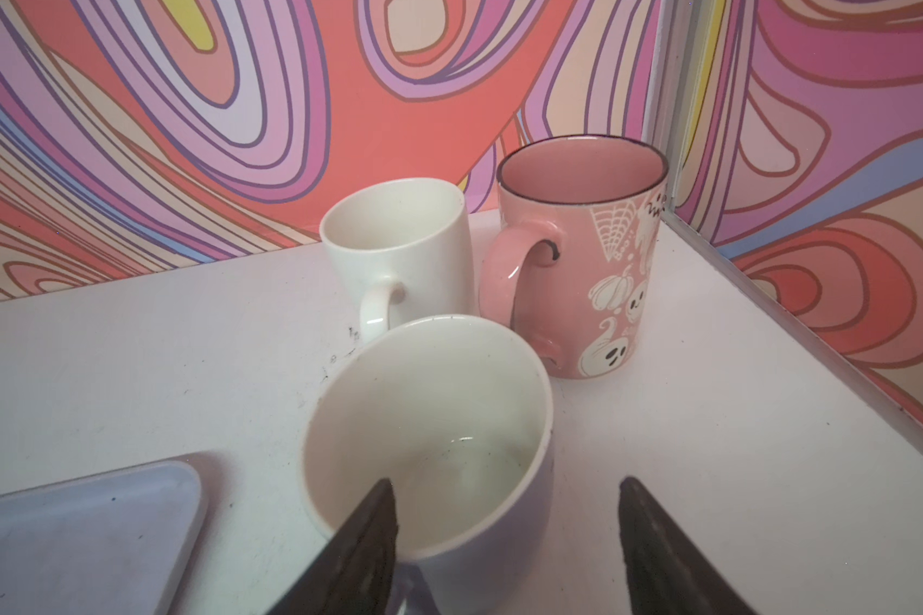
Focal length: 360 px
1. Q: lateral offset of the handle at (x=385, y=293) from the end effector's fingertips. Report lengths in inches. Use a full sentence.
The off-center distance of the handle at (x=385, y=293) from the gripper centerline is 2.1 inches left.
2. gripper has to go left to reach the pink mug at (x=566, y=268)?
no
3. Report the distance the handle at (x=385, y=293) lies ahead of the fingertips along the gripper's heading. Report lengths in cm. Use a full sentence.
To be level with the handle at (x=385, y=293), the gripper must still advance 9.3 centimeters.
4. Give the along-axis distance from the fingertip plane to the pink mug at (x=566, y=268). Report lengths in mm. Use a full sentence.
Along the gripper's pointing direction, the pink mug at (x=566, y=268) lies ahead of the fingertips by 101 millimeters.
